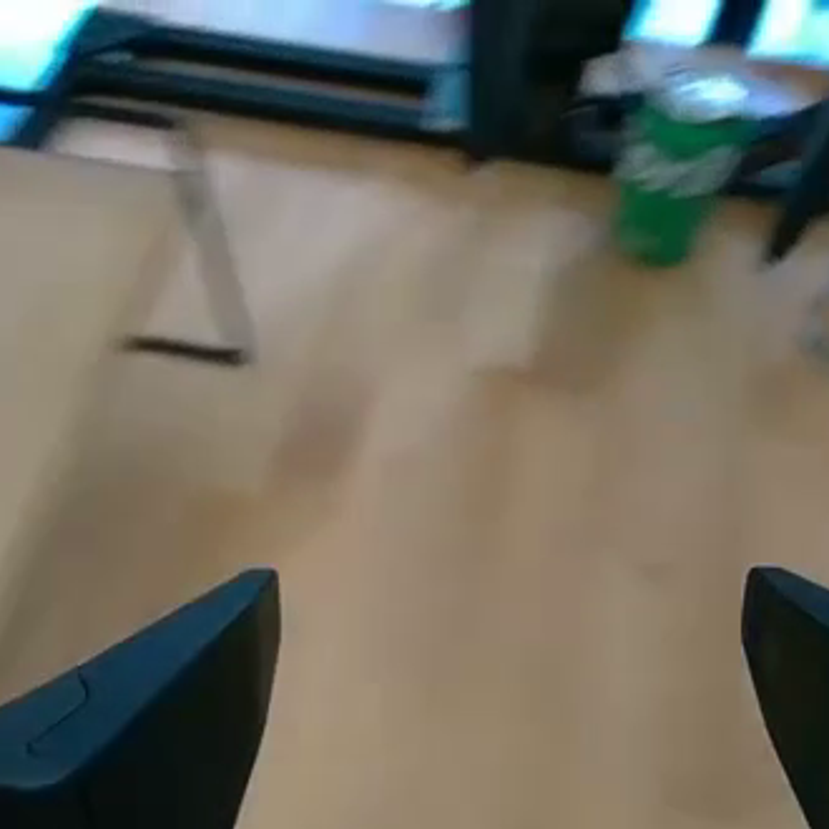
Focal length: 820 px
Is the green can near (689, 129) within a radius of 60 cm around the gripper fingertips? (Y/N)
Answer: Y
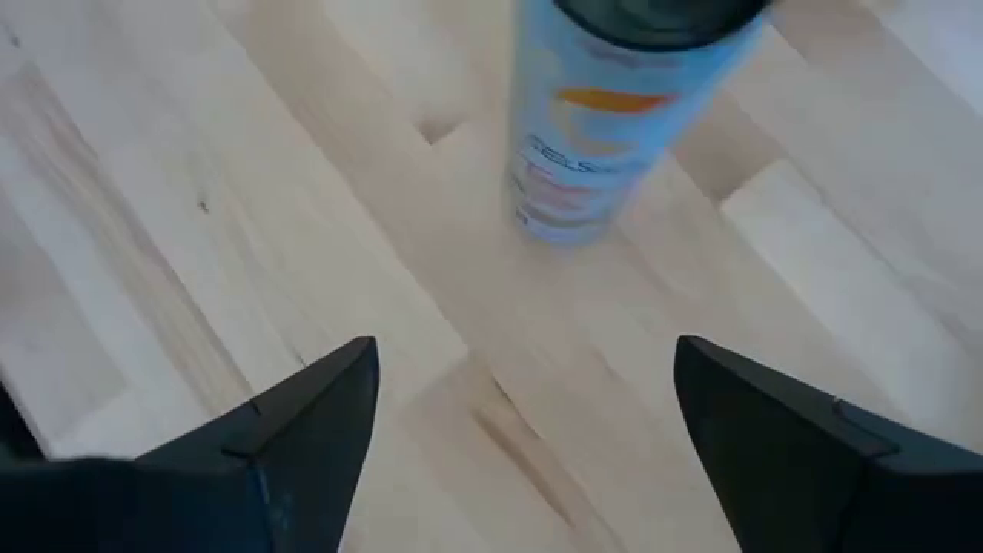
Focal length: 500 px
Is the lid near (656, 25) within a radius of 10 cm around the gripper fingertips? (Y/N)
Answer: Y
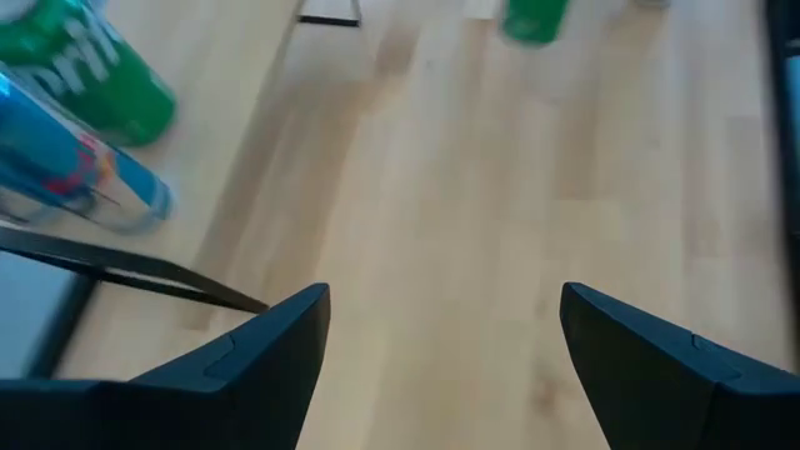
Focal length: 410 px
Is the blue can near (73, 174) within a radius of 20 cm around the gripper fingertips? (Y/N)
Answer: N
